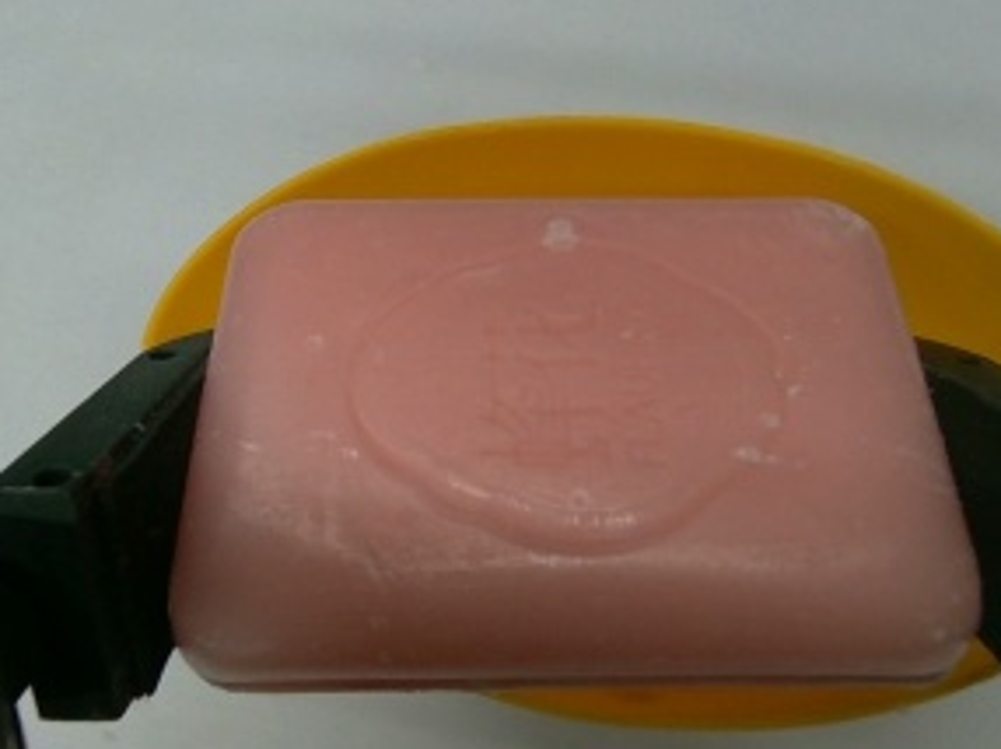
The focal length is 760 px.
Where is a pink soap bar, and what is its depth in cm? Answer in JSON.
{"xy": [568, 463], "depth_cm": 6.9}
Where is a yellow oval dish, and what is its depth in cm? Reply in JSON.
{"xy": [988, 299], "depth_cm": 9.7}
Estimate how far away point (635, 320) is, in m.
0.077
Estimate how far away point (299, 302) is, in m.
0.079
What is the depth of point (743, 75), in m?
0.165
